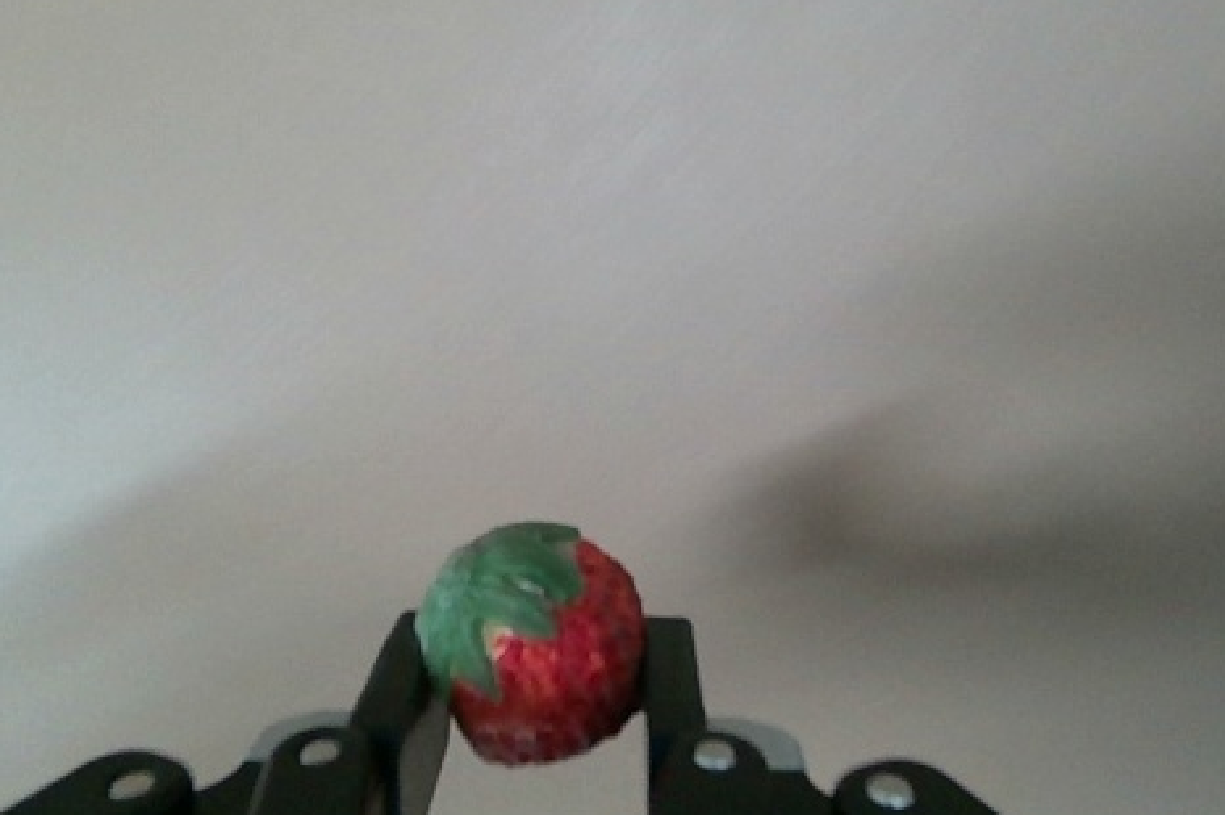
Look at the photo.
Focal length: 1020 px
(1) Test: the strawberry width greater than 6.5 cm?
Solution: no
